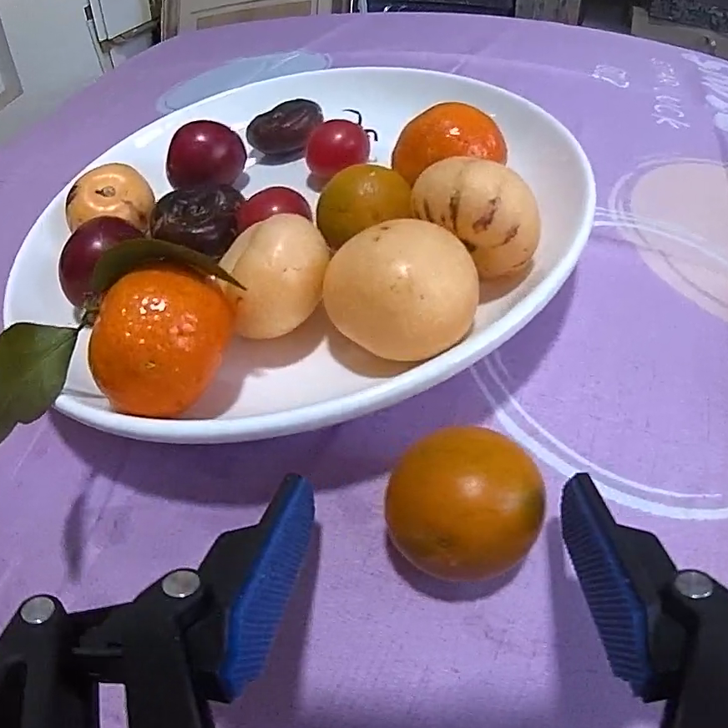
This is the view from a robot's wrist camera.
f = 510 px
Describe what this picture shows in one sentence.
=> A gripper with blue-padded fingers is positioned around an orange-coloured round fruit on a purple tablecloth, in front of a white plate of assorted fruit.
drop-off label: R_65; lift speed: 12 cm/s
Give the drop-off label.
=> R_65
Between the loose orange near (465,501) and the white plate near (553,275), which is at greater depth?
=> The white plate.
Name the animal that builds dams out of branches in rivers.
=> The beaver
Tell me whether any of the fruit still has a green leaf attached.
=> Yes, one orange fruit on the plate still has green leaves attached.
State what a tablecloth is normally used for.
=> A tablecloth is normally used to cover and protect a table.
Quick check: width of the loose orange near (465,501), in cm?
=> 3.6 centimetres.
